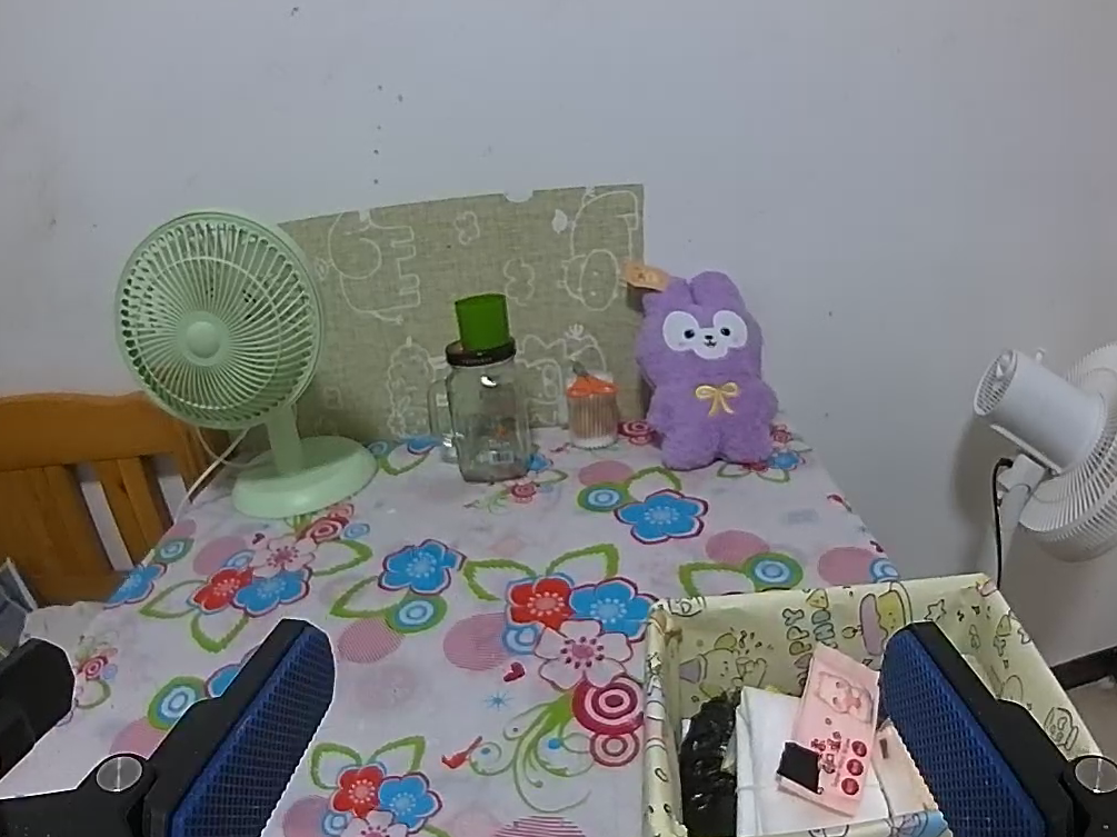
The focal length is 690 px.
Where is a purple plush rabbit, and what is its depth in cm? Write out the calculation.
Position in the image: (707, 375)
Endpoints: (645, 381), (762, 365)
Size in the image = sqrt((762 - 645)**2 + (381 - 365)**2) = 118 px
True size ~ 12.5 cm
Distance from the camera = focal length * true size / size in the image = 690 * 12.5 / 118 = 73.1 cm
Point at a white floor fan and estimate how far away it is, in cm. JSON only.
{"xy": [1085, 452], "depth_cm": 67.1}
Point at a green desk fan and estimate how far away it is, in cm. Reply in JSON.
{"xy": [235, 364], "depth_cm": 55.5}
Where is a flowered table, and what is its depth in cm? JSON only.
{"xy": [435, 653], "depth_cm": 46.4}
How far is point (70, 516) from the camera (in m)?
0.81
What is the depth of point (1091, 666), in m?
1.14
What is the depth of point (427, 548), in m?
0.59
